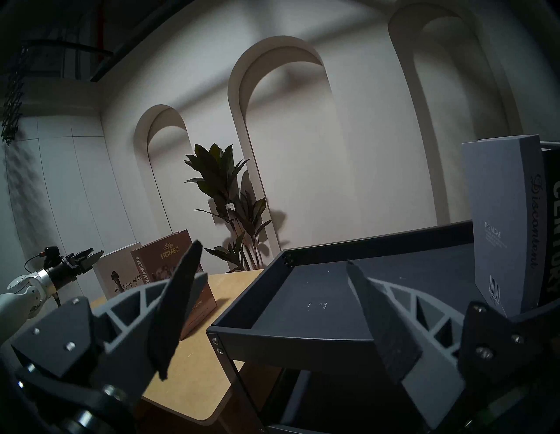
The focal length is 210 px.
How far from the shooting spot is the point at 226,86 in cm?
164.6

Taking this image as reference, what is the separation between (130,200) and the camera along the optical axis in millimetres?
2298

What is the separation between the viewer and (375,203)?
1.480 m

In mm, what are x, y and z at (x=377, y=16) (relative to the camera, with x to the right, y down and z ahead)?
(689, -1387, 1169)

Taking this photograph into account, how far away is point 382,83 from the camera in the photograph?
128.4 centimetres

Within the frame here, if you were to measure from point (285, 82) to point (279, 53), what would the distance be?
26.2 cm

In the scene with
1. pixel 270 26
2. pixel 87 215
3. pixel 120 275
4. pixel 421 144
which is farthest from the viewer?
pixel 87 215

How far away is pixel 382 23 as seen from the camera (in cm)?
117.3

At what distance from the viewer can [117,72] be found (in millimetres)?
1996

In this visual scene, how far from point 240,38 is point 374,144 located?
1.346 m

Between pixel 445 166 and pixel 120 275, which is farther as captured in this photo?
pixel 445 166

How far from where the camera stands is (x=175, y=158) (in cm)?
219.5

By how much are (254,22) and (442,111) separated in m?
1.583

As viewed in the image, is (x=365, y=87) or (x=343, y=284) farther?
(x=365, y=87)

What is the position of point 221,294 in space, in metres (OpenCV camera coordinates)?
(-0.201, 0.280, 0.756)

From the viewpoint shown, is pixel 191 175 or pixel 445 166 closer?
pixel 445 166

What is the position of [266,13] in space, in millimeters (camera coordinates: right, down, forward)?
(-82, -1591, 1401)

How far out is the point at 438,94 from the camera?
1320mm

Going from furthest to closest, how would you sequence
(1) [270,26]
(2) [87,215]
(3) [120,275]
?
(2) [87,215], (1) [270,26], (3) [120,275]

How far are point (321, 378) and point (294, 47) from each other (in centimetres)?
209.7

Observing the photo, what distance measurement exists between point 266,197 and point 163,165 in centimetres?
125.9

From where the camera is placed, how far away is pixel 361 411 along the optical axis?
0.366 meters

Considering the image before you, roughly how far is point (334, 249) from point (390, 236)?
0.143 m
